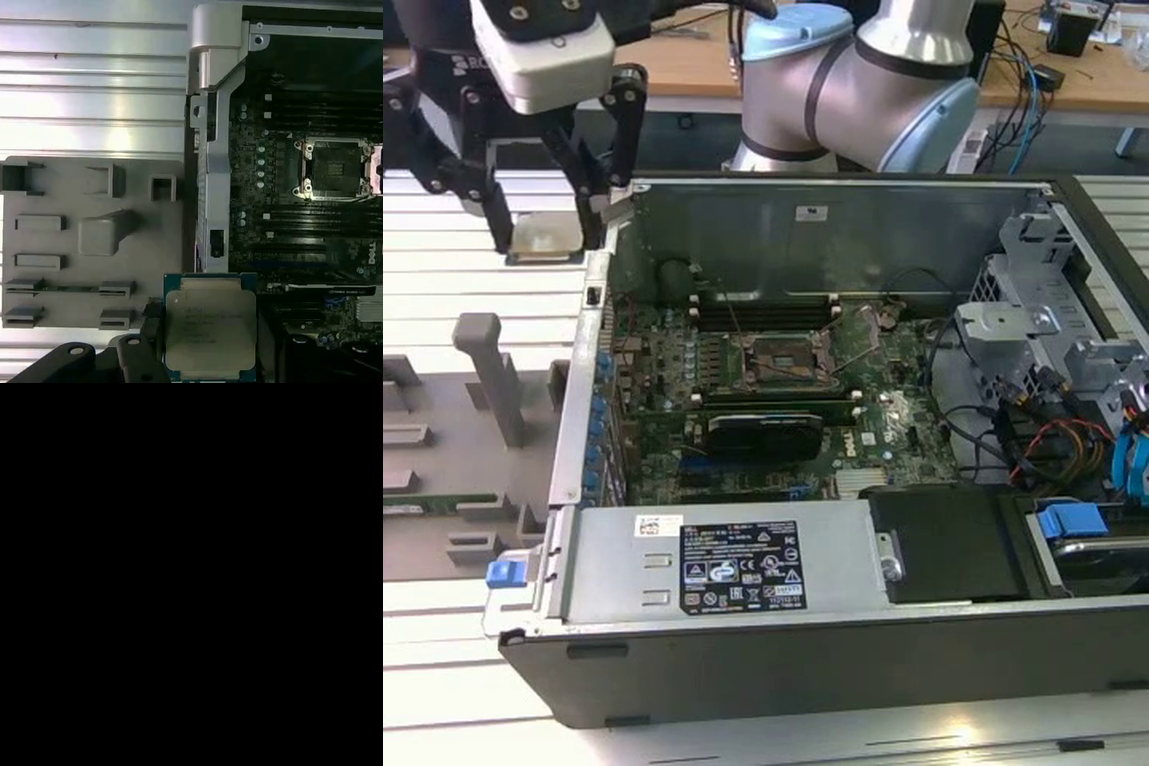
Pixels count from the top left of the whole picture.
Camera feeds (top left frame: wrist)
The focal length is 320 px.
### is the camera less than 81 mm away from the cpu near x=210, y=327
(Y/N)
N

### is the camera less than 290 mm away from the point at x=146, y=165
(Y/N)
N

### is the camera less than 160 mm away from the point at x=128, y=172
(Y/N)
N

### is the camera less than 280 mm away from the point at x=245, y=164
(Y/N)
N

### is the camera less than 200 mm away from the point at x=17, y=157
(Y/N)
N

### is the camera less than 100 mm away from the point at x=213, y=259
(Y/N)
N

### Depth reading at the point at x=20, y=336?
About 386 mm from the camera.

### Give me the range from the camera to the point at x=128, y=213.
Estimated at 367 mm.

